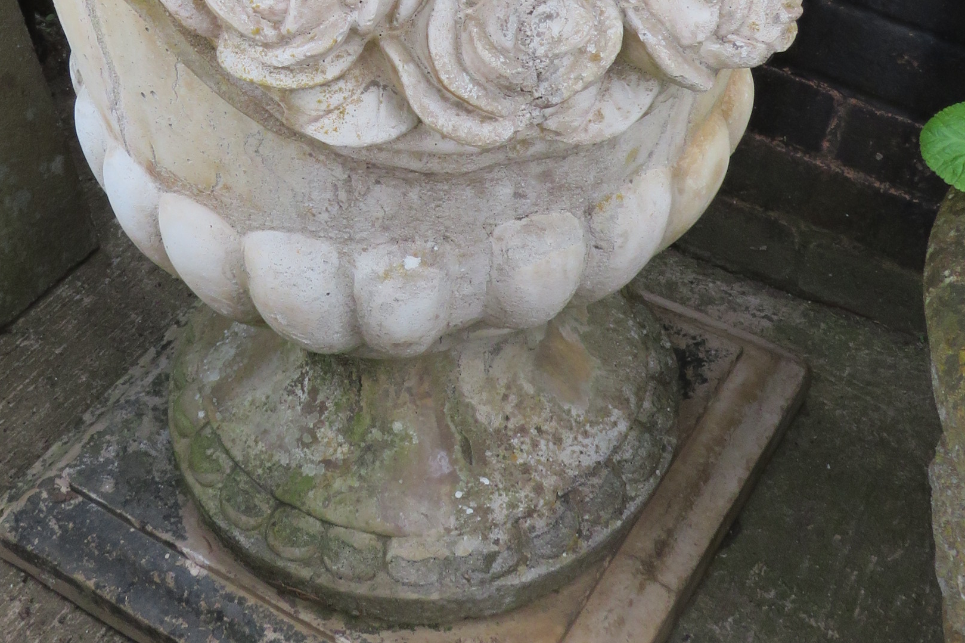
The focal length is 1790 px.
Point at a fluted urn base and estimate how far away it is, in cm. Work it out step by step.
Position in the image: (428, 457)
Opposite edges: (180, 470), (676, 440)
Apparent size = sqrt((676 - 180)^2 + (470 - 440)^2) = 497 px
Actual size: about 27.4 cm
Depth = focal length * actual size / apparent size = 1790 * 27.4 / 497 = 98.7 cm
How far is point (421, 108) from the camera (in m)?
0.696
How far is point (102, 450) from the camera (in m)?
1.084
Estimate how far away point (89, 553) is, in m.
1.030
